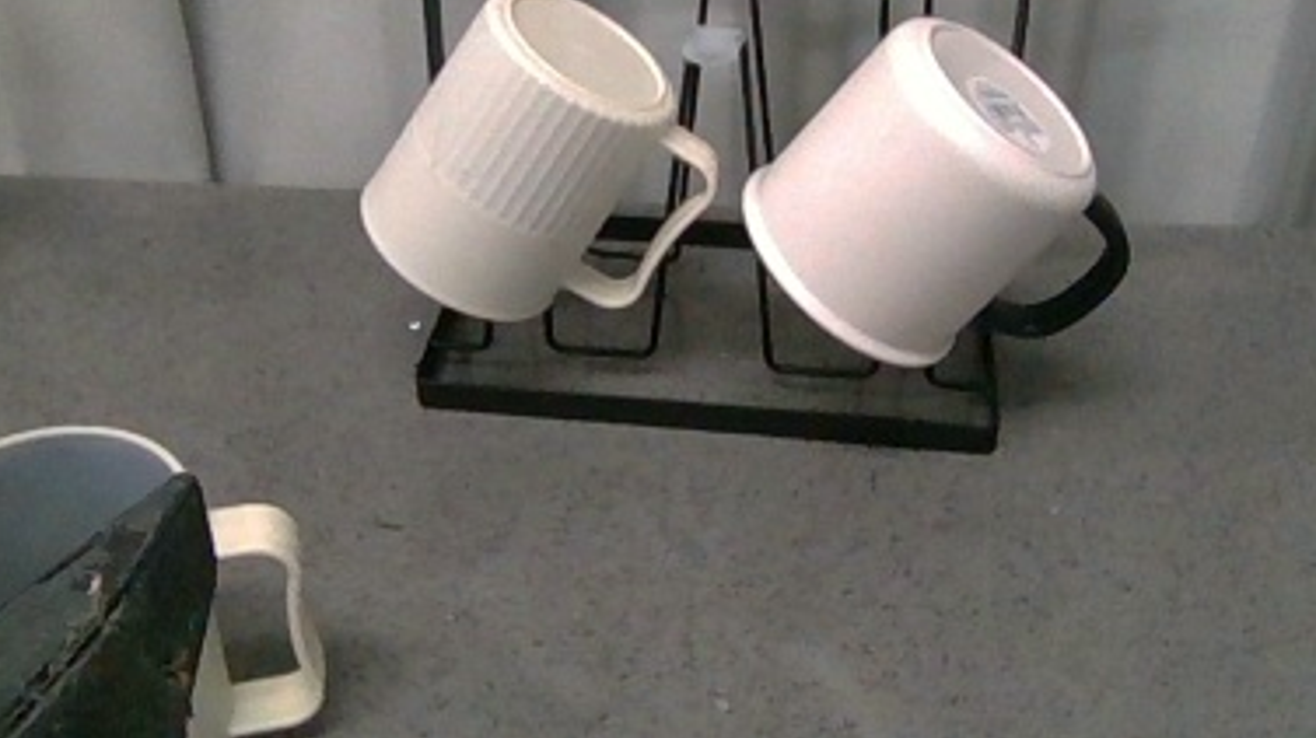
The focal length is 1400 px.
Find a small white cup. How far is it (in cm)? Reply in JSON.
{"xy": [943, 166], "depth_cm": 43.9}
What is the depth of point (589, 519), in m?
0.50
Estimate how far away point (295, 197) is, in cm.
69.6
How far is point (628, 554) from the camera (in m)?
0.48
